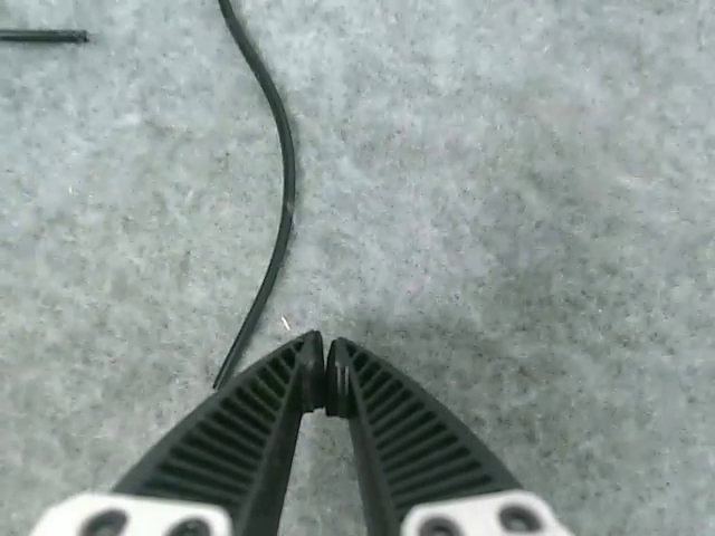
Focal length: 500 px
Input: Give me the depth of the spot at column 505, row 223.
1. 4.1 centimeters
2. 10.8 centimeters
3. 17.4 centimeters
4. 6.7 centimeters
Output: 3
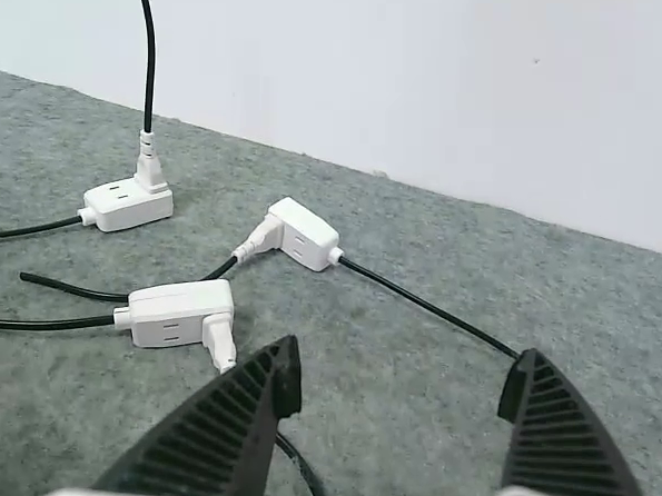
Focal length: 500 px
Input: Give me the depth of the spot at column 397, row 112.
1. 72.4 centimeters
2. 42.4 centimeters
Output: 2
